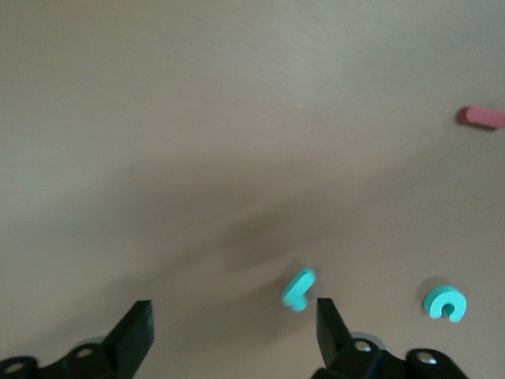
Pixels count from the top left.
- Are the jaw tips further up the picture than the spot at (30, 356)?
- Yes
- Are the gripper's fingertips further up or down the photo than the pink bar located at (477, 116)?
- Down
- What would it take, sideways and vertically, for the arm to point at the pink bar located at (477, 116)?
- Right: 14.1 centimetres, up: 10.5 centimetres
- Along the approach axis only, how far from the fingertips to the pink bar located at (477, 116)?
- Roughly 2.3 centimetres
